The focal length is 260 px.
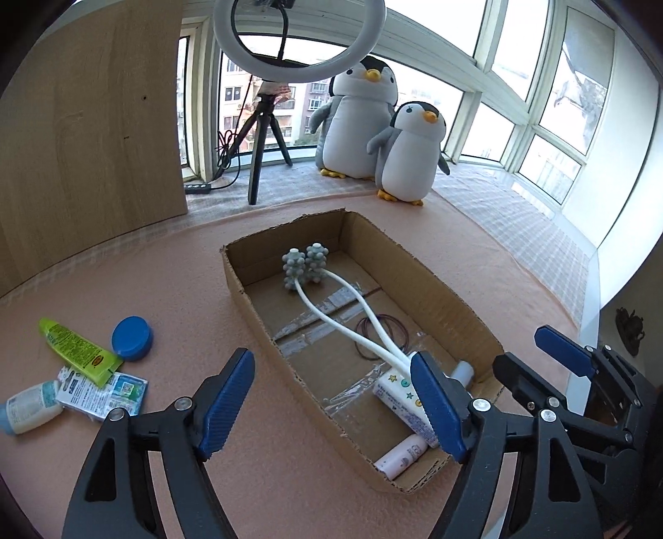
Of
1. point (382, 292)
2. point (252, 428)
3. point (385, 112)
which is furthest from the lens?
point (385, 112)

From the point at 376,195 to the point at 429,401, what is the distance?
1.511 ft

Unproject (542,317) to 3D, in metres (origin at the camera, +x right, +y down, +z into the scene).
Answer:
(0.368, 0.060, 0.332)

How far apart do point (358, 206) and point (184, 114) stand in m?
0.39

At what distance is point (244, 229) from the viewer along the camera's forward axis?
0.35m

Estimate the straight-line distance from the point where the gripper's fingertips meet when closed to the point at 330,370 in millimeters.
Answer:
107

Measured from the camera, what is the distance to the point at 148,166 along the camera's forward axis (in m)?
0.28

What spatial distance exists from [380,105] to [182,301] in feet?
1.64

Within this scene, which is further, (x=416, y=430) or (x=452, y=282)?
(x=452, y=282)

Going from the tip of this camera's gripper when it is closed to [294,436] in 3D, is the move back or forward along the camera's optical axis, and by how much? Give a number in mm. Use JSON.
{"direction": "forward", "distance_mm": 51}

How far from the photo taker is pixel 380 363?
0.781 feet

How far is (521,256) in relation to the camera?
458 millimetres

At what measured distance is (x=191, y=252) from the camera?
0.30m

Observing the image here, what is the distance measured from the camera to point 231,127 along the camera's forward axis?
1.281 feet

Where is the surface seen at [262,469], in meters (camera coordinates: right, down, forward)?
(-0.056, 0.148, 0.157)

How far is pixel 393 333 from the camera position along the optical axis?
0.27 meters

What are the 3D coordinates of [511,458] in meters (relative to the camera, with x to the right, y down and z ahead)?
(0.195, 0.191, 0.175)

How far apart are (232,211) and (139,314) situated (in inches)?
8.66

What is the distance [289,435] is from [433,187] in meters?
0.63

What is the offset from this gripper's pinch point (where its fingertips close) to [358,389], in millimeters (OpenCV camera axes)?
(23, 62, 87)

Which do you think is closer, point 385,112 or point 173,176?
point 173,176

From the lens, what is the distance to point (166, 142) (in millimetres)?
275

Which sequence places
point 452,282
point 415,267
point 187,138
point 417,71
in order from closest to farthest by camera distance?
point 415,267, point 452,282, point 187,138, point 417,71

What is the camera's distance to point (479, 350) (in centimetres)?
22.1

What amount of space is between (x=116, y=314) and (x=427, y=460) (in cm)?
34.3

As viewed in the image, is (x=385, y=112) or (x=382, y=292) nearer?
(x=382, y=292)

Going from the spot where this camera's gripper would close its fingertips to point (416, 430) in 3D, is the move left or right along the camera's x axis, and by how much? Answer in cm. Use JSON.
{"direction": "right", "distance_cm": 6.7}
